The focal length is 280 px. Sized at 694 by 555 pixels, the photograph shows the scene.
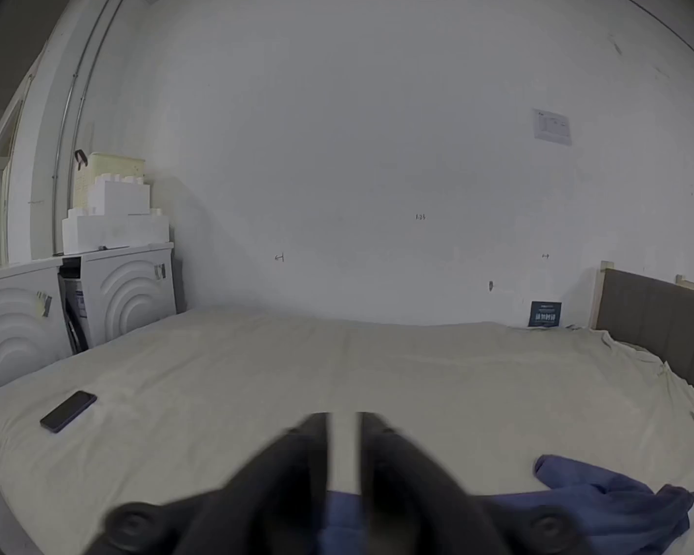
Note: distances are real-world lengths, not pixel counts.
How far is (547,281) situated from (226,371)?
4.435 ft

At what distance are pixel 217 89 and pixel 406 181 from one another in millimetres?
1183

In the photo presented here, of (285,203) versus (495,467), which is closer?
(495,467)

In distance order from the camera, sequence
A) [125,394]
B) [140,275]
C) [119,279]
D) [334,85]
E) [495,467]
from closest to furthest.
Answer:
[495,467] → [125,394] → [119,279] → [140,275] → [334,85]

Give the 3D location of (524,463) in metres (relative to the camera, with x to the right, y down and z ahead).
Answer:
(0.310, 0.316, 0.340)

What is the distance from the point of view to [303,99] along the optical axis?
116.3 centimetres

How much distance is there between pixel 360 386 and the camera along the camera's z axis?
62.4cm

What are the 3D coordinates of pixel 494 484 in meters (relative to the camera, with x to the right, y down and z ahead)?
(0.236, 0.320, 0.311)

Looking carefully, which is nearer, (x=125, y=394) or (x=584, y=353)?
(x=125, y=394)

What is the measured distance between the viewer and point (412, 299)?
1.207 m

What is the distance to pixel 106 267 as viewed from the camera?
0.847m

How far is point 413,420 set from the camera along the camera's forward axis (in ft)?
1.626

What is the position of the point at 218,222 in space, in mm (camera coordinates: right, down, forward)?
(-669, -293, 1329)

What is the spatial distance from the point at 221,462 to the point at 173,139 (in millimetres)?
1706

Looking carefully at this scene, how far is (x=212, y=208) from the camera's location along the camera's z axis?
1325 millimetres

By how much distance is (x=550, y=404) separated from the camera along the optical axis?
49.0cm

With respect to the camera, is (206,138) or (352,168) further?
(206,138)

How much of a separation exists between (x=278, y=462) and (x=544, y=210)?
1.396m

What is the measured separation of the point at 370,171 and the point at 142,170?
123.9 cm

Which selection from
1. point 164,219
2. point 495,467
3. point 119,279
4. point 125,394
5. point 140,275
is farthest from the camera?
point 164,219

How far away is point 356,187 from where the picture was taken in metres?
1.187

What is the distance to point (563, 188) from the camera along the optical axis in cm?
100.6

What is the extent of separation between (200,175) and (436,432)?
1.547m
